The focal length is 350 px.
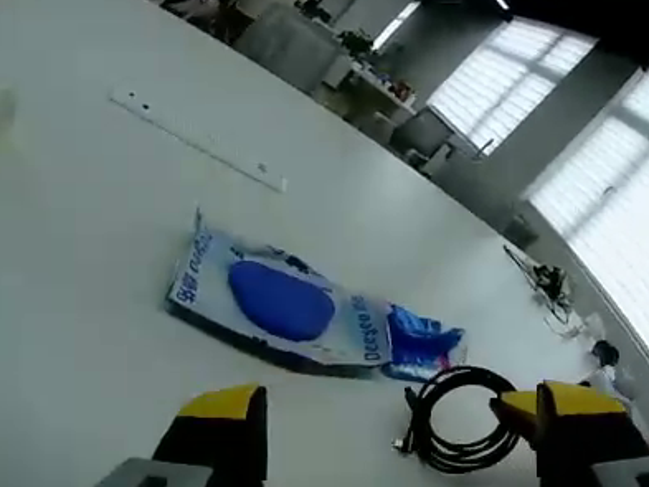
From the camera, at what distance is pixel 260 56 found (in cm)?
139.4

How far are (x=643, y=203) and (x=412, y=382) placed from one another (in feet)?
7.68

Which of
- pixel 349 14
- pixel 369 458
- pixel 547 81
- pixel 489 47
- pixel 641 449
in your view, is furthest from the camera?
pixel 349 14

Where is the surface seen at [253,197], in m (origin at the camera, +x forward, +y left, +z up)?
(0.431, 0.091, 0.057)

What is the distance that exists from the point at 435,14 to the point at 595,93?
4.23 meters

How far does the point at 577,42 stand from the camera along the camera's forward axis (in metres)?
2.41

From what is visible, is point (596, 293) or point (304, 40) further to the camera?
point (596, 293)

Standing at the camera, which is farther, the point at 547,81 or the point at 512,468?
the point at 547,81

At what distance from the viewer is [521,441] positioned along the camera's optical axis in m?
0.36

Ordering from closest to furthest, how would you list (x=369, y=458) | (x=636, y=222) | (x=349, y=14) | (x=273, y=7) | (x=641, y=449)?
(x=641, y=449) < (x=369, y=458) < (x=273, y=7) < (x=636, y=222) < (x=349, y=14)

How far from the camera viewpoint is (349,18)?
482.5cm

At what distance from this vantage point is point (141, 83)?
43.9cm

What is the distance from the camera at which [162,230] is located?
0.30 meters

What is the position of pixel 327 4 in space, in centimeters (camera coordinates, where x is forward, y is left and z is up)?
(487.4, 16.5, 397.3)

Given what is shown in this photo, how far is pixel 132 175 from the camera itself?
316 mm

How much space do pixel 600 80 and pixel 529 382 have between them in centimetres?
299.0

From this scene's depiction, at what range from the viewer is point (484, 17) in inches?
154.72

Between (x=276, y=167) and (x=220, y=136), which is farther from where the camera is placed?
(x=276, y=167)

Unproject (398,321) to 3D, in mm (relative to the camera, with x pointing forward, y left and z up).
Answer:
(365, -78, -84)

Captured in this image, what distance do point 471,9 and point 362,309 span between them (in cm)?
593.7

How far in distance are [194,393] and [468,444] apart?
251 mm

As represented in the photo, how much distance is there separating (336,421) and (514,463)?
261mm

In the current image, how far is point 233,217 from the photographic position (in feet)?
1.25
